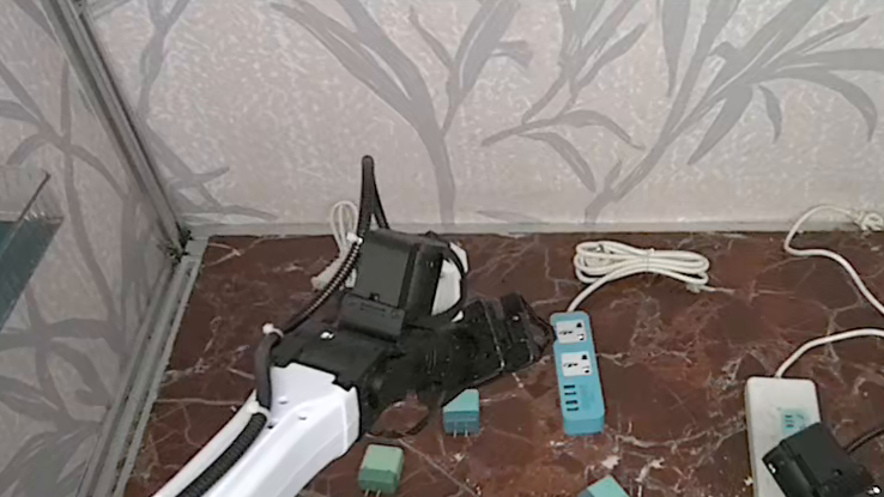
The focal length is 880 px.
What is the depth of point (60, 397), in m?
1.025
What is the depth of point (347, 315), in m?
0.670
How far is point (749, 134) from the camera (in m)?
1.180
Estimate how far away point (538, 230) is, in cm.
125.5
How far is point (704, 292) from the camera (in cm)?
117.7
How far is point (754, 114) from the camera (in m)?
1.151
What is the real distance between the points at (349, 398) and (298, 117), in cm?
67.0
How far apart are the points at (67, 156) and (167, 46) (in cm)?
17.5
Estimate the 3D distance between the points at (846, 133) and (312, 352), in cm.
83.3
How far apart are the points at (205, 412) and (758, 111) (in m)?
0.793
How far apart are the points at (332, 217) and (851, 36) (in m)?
0.725
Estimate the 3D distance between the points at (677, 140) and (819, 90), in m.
0.192
